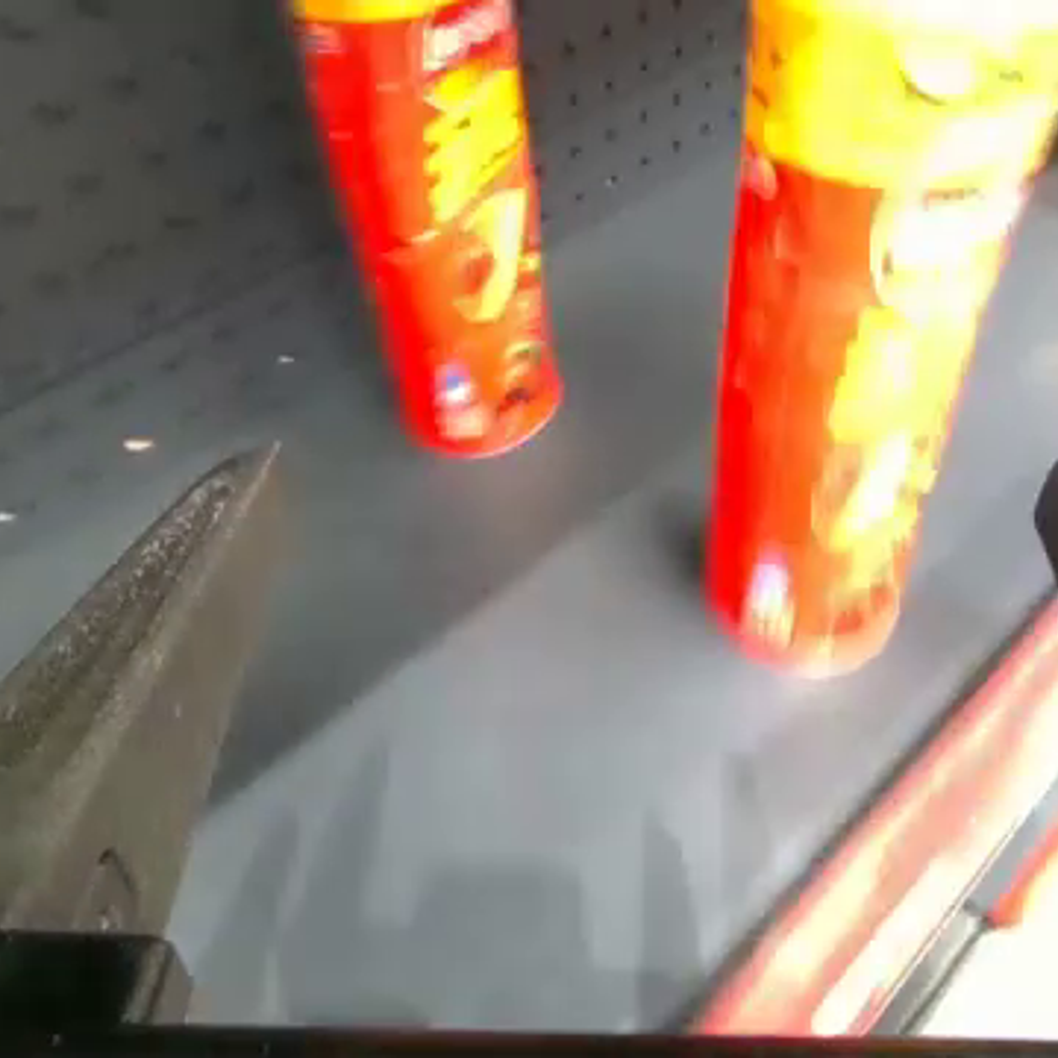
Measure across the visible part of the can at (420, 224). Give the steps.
Physical size ≈ 6.4 cm
Endpoints: (352, 233), (536, 210)
Apparent size = √((536 − 352)² + (233 − 210)²) = 185 px
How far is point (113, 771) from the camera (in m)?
0.081
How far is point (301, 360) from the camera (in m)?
0.429
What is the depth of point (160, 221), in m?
0.354
